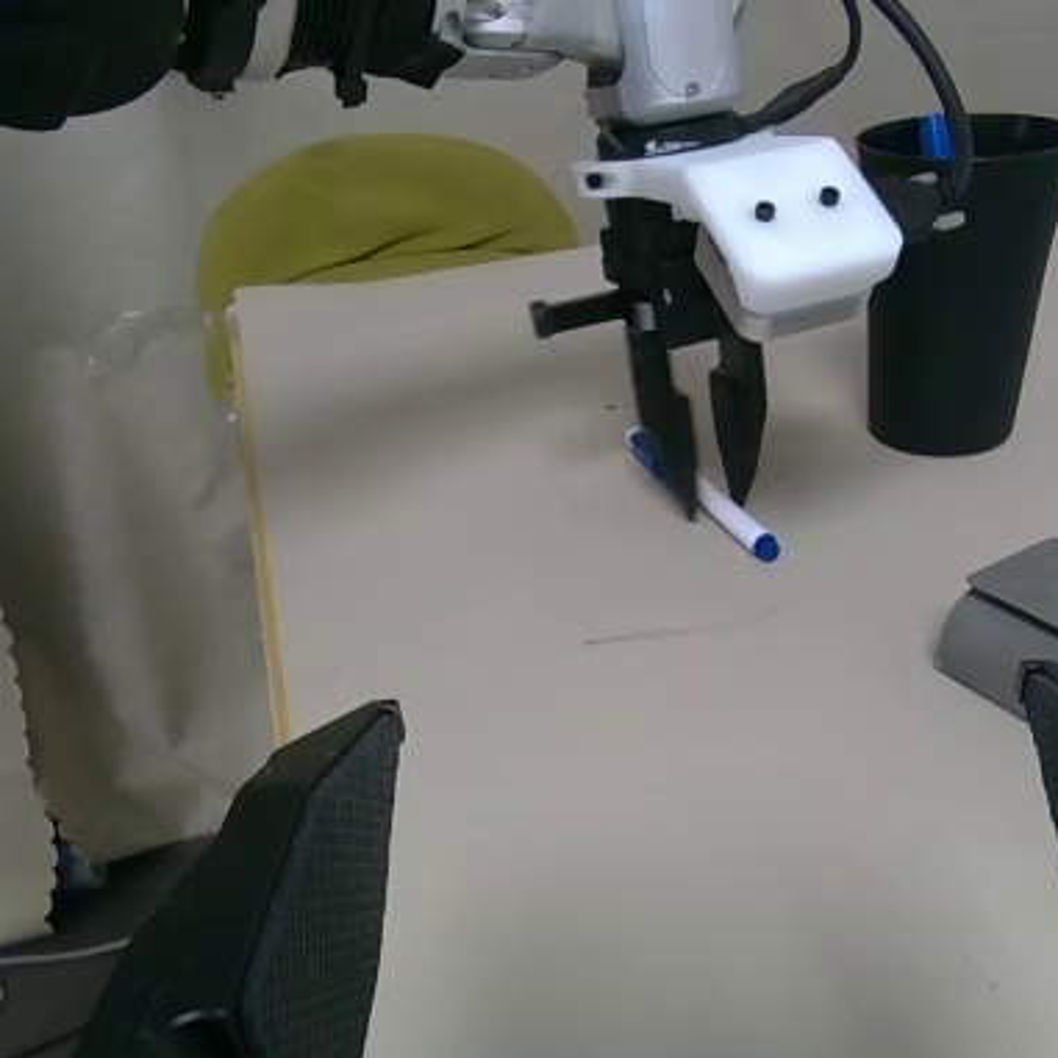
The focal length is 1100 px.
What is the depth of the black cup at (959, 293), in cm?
41.2
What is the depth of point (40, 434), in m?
1.028
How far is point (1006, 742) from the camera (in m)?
0.296
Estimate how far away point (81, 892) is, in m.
1.266
